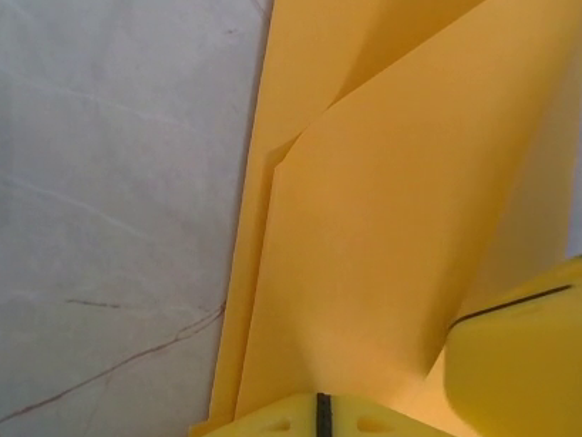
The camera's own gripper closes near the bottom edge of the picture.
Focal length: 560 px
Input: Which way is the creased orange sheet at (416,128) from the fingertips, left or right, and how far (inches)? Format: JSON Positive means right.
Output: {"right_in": 0.7}
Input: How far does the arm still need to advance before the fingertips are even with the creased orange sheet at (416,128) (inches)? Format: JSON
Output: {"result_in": 1.2}
